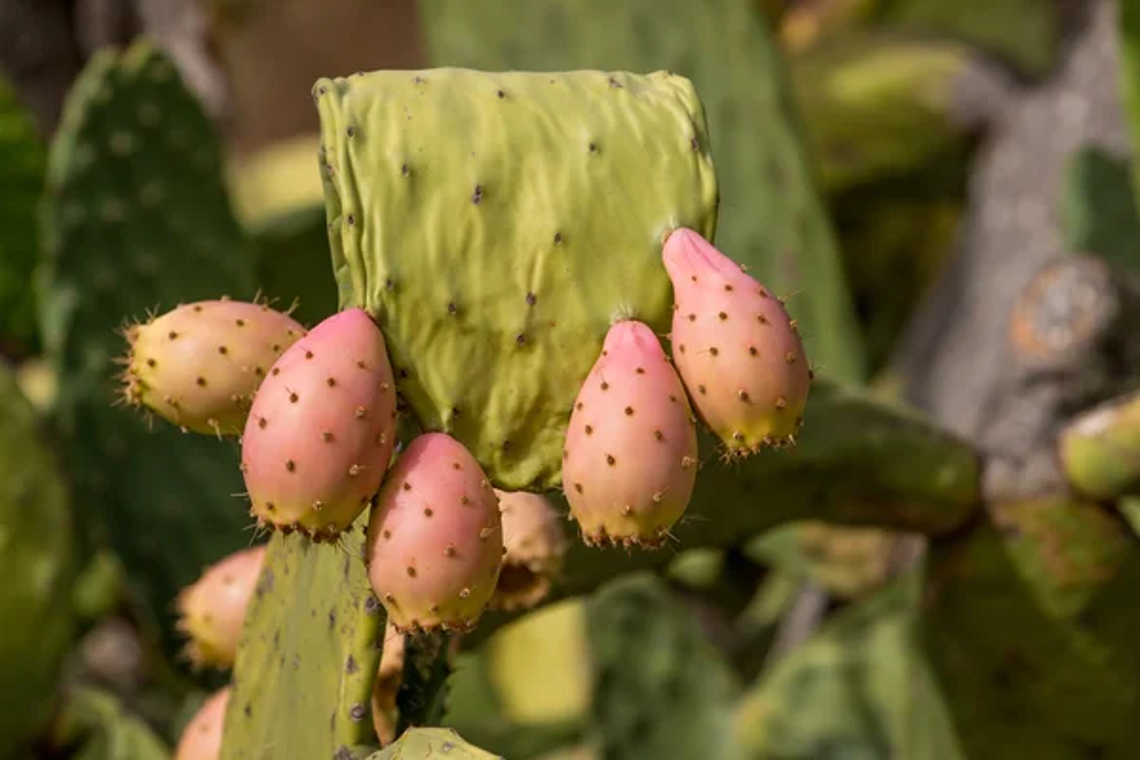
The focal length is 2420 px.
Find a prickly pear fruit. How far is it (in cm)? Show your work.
Position in the image: (629, 443)
Edges: (626, 544), (635, 322)
Span in the image = √((635 - 626)² + (544 - 322)²) = 222 px
True span ≈ 6.8 cm
Distance = focal length · true span / span in the image = 2420 · 6.8 / 222 = 74.1 cm
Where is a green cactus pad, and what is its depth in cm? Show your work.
Position in the image: (114, 276)
Edges: (120, 54), (171, 646)
Span in the image = √((171 - 120)² + (646 - 54)²) = 594 px
True span ≈ 31.1 cm
Distance = focal length · true span / span in the image = 2420 · 31.1 / 594 = 126.7 cm
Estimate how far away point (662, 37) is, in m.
1.35
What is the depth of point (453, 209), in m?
0.76
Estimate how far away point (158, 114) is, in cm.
129.0
